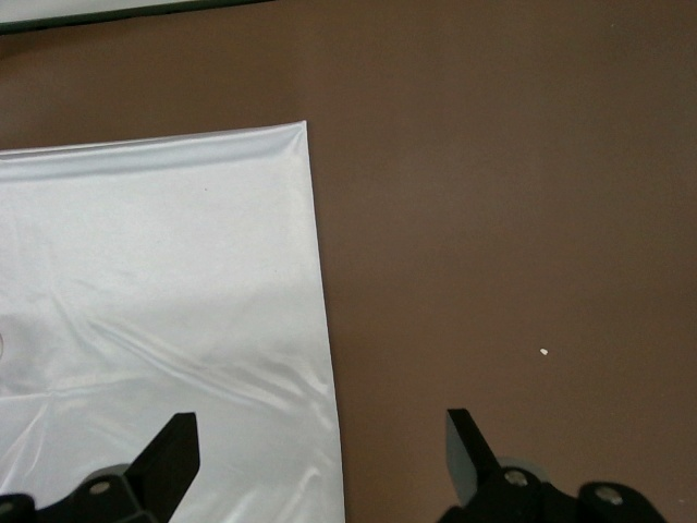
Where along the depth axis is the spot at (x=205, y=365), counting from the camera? About 600mm from the camera.
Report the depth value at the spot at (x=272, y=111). Its depth is about 589mm.
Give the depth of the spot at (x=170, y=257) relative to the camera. I'd estimate 599mm.
